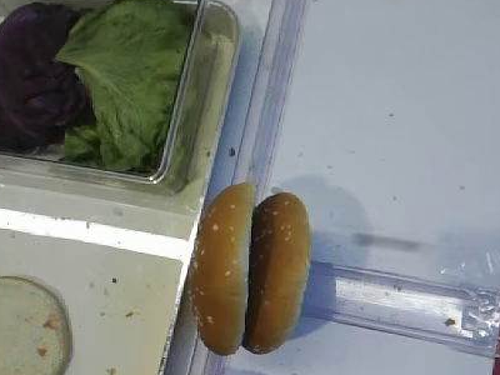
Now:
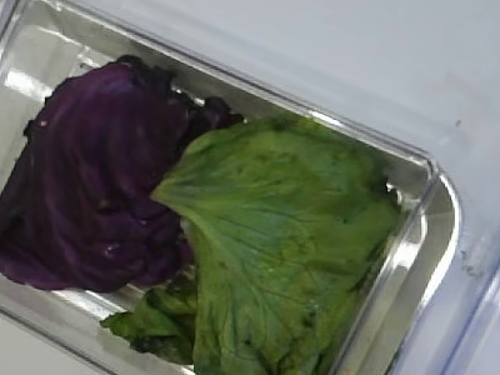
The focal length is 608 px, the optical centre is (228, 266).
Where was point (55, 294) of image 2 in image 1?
[18, 167]
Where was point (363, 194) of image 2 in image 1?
[181, 29]
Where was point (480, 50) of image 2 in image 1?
out of view
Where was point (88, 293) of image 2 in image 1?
[38, 158]
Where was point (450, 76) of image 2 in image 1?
out of view
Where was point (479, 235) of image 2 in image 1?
[267, 45]
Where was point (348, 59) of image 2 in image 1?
out of view
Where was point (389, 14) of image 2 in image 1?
out of view
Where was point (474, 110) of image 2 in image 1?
out of view
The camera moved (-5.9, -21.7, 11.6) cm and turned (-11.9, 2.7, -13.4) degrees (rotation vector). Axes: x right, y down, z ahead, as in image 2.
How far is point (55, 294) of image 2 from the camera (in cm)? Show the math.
In image 1: (18, 167)
Lens distortion: small
Corrected for the turn = (18, 167) rotated by (11.9, -2.7, 13.4) degrees = (17, -26)
Parallax in y = -26 - 294 = -320 px
Pixels from centre = -26 - 266 = -292 px
Depth = (focal length * move down - pixels from centre * move ahead) / parallax = (608 * (-21.7) - (-292) * 11.6) / (-320) = (-13193.6 - (-3387.2)) / (-320) = -9806.4 / (-320) = 30.6 cm
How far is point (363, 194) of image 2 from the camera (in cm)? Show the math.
In image 1: (181, 29)
Lens distortion: small
Corrected for the turn = (181, 29) rotated by (11.9, -2.7, 13.4) degrees = (224, -140)
Parallax in y = -140 - 194 = -334 px
Pixels from centre = -140 - 266 = -406 px
Depth = (focal length * move down - pixels from centre * move ahead) / parallax = (608 * (-21.7) - (-406) * 11.6) / (-334) = (-13193.6 - (-4709.6)) / (-334) = -8484 / (-334) = 25.4 cm
